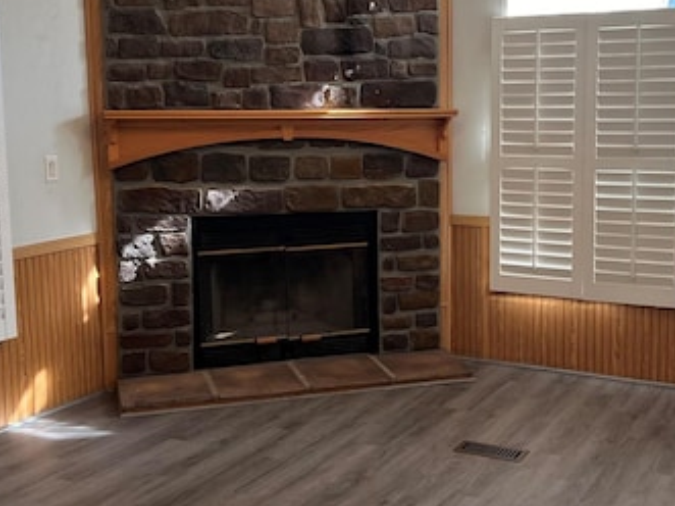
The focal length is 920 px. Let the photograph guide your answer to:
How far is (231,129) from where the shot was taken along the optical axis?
5.02m

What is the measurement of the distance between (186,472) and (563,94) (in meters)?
2.76

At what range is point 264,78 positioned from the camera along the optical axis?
5052 mm

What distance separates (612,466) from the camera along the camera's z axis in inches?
155

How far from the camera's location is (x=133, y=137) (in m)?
4.93

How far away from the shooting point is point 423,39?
5.21 m

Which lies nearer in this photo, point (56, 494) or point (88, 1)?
point (56, 494)

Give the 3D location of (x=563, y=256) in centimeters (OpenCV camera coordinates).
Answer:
(126, 2, 506)

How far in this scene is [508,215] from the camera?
17.1 ft

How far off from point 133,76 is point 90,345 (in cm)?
147

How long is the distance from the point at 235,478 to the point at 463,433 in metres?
1.12

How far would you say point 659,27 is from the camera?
460cm

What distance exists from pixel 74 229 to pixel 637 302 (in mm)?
3017

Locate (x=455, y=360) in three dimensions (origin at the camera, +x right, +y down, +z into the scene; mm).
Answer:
(688, 618, 5326)

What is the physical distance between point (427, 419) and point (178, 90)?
2.19 meters

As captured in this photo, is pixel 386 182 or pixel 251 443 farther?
pixel 386 182

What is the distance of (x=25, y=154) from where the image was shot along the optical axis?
4.54m

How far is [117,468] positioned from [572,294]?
8.42 ft

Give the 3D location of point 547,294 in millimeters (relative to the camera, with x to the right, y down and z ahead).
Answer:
(1189, 234, 5159)

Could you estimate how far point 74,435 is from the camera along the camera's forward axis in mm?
4474
